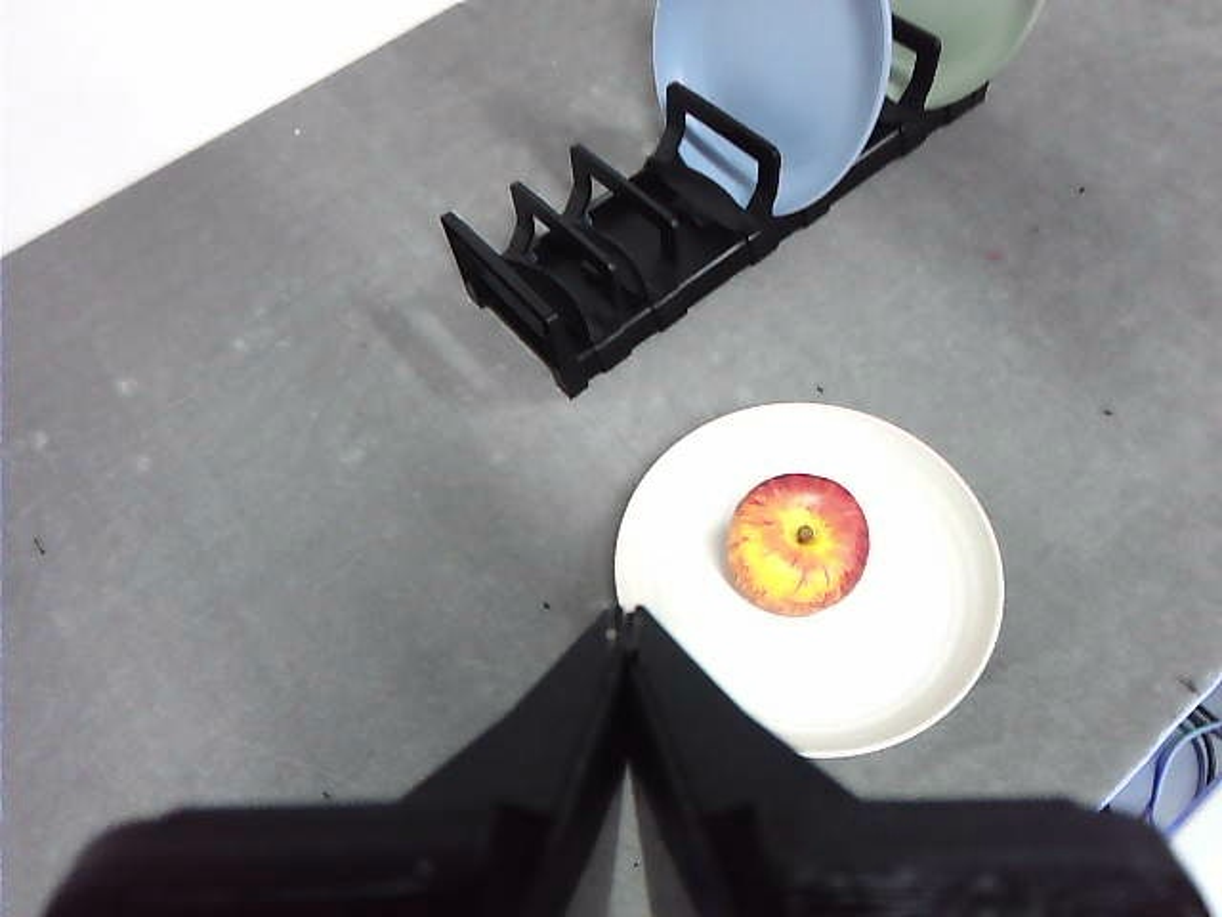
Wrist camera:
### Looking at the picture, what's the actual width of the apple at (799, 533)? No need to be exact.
3 inches

